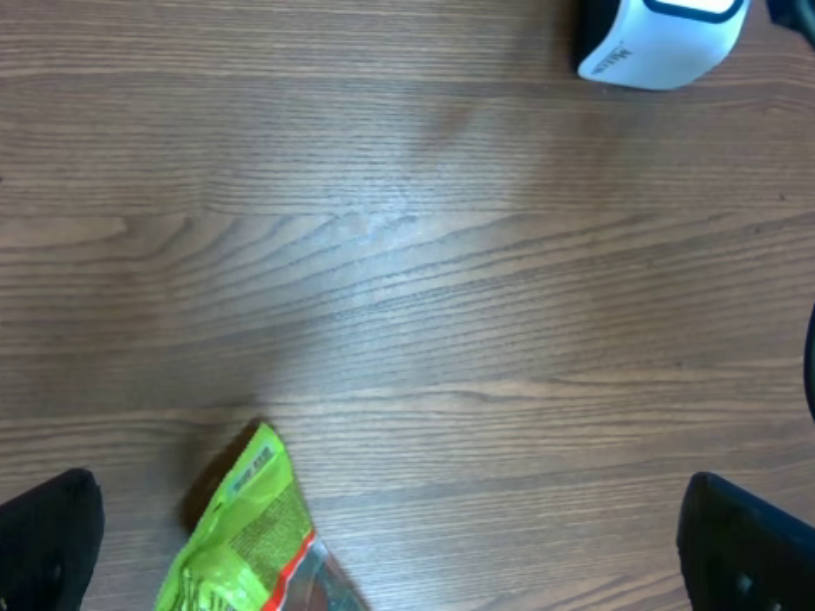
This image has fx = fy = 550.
[request] would 6 centimeters of forward travel leave the gripper short of the green packet
[reply] yep
[request] Please say whether the green packet lies to the right of the robot's hand.
[reply] nope
